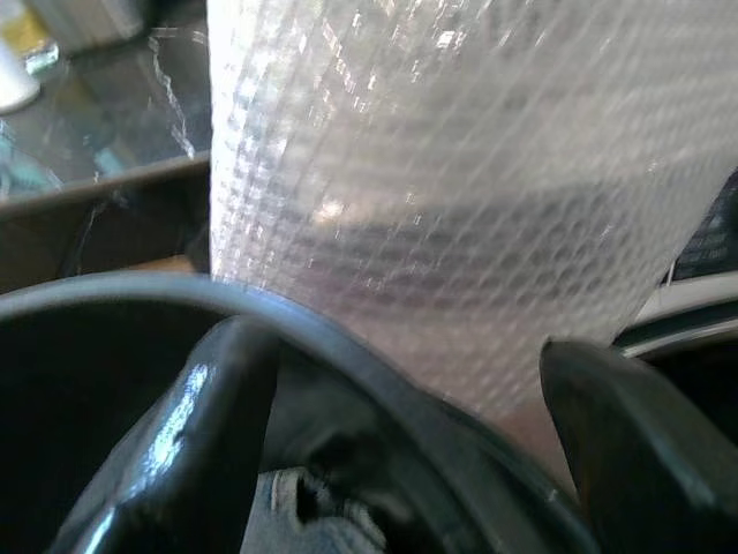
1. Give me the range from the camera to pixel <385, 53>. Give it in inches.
Roughly 5.2 inches.
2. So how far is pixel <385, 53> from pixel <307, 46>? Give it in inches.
Roughly 0.9 inches.
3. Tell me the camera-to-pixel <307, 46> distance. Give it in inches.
Looks like 5.2 inches.
